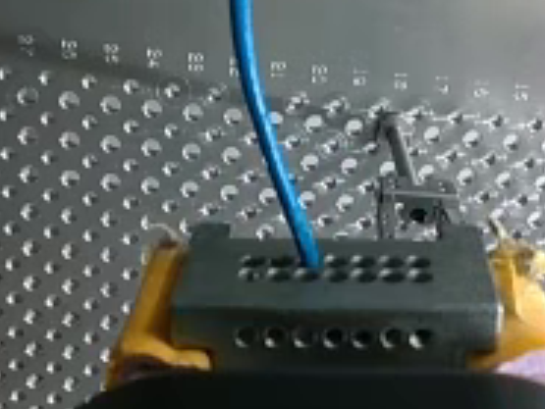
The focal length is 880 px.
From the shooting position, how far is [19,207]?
486 mm

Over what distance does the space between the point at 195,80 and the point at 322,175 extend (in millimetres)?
81

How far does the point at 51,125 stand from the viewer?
18.58 inches

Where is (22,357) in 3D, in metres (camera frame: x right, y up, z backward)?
(-0.142, -0.087, -0.514)

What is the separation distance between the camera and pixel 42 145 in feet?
1.560

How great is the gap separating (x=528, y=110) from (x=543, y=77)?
1.8cm

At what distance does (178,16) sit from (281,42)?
0.052m

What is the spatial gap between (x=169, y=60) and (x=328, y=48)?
0.081 metres

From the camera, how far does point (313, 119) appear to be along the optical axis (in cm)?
46.2

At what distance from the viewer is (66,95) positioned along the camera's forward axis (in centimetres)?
46.6

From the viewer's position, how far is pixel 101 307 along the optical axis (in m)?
0.503

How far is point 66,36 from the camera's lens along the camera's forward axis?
1.495 feet

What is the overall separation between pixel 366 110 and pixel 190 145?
0.309ft

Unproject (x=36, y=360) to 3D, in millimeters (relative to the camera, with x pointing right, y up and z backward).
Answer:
(-134, -89, -515)

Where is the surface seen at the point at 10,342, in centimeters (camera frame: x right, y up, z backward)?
(-14.8, -7.9, -51.2)

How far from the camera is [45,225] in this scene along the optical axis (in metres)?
0.488

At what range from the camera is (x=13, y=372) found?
1.698 feet

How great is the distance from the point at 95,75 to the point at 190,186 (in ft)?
0.245
